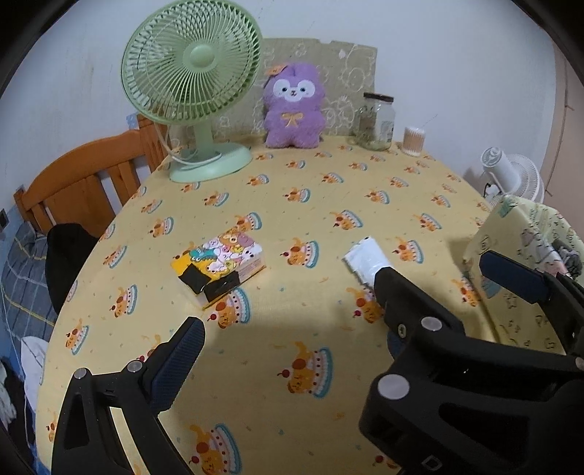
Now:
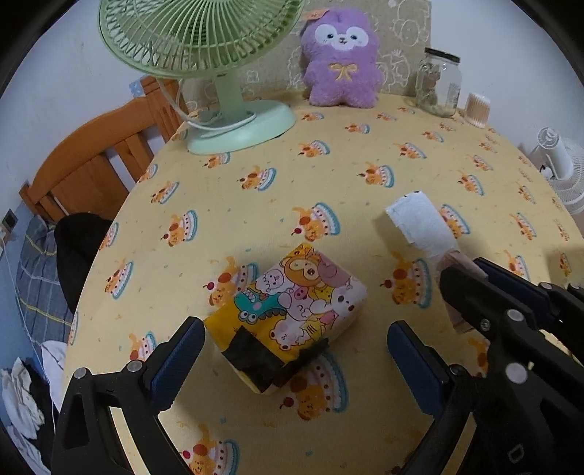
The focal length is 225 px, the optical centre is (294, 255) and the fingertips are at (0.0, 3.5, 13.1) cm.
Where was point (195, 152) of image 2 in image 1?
[175, 180]
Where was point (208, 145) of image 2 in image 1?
[185, 175]
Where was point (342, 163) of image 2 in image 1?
[274, 189]
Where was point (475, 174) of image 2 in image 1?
[386, 190]
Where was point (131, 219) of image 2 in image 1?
[125, 223]
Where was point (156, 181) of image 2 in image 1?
[145, 198]
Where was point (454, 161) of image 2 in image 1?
[370, 182]
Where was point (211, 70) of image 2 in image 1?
[191, 120]
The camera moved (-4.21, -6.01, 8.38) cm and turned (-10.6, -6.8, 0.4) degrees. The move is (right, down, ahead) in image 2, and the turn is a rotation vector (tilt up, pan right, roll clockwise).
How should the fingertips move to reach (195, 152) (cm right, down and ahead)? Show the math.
Same point in image 1: (175, 180)
Lens distortion: too large to triangulate
Depth ≈ 27.2 cm
Right of the camera ≈ -14.1 cm
Down from the camera ≈ -14.6 cm
From the fingertips = (right, down, depth) - fingertips = (-14.1, -14.6, 27.2) - (0.0, 3.5, 13.1) = (-14.1, -18.1, 14.1) cm
Would closing now pinch that exact spot? no
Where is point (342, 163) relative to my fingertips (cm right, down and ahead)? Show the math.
Same point in image 1: (274, 189)
Lens distortion: too large to triangulate
Depth ≈ 21.5 cm
Right of the camera ≈ 4.9 cm
Down from the camera ≈ -9.5 cm
From the fingertips = (right, down, depth) - fingertips = (4.9, -9.5, 21.5) - (0.0, 3.5, 13.1) = (4.9, -13.0, 8.4) cm
Would closing now pinch that exact spot? no
